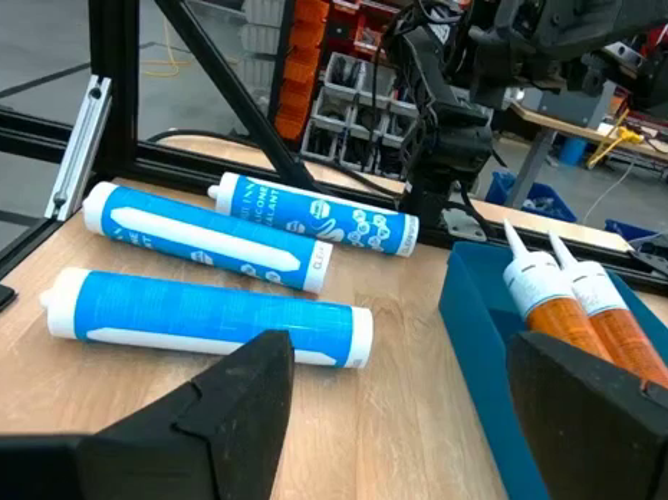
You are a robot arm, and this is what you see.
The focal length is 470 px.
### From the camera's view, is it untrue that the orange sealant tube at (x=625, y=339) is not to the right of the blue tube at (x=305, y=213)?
yes

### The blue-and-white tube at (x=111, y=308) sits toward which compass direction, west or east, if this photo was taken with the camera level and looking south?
east

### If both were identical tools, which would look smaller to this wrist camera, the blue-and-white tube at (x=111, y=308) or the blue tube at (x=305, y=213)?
the blue tube

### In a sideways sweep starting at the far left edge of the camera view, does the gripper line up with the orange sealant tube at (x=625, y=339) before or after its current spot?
after

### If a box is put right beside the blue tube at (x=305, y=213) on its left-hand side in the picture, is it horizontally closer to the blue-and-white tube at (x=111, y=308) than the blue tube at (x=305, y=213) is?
yes

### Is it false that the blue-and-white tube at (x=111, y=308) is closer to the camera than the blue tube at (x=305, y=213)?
no

